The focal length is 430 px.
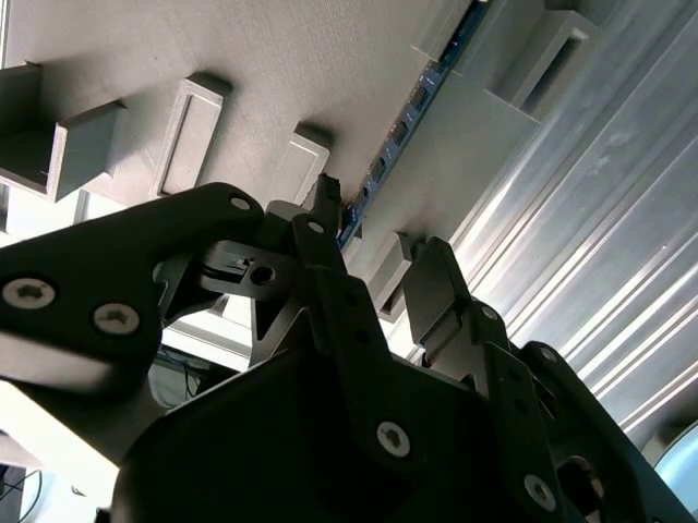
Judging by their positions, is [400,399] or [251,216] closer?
[400,399]

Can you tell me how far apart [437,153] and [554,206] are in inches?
2.62

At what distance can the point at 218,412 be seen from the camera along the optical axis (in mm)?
64

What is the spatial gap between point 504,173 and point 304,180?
0.303 feet

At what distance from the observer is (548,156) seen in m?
0.20

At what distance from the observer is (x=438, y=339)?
13.8 cm

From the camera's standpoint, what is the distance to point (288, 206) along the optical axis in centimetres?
13.4

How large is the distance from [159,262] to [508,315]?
0.677 feet

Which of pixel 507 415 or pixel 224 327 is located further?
pixel 224 327

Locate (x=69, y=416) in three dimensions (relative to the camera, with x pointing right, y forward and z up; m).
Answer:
(-0.041, 0.062, -0.023)

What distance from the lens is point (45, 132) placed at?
187 mm

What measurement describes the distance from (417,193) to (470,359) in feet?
0.36

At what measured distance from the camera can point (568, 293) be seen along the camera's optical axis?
0.23 m

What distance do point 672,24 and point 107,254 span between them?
0.21 metres

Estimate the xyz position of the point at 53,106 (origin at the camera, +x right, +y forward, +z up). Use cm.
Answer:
(-12.6, 18.4, 6.5)

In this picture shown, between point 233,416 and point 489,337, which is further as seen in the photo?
point 489,337

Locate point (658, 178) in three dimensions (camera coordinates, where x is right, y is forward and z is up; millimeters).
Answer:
(146, 201, 38)

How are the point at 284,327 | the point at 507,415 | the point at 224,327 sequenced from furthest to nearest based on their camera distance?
the point at 224,327 > the point at 284,327 > the point at 507,415

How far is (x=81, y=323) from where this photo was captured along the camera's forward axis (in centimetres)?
6.3

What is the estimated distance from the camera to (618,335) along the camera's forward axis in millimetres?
249

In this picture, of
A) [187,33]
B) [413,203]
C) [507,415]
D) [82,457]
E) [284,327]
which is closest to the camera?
[82,457]

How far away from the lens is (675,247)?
0.22 metres

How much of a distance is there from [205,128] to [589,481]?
0.17 m
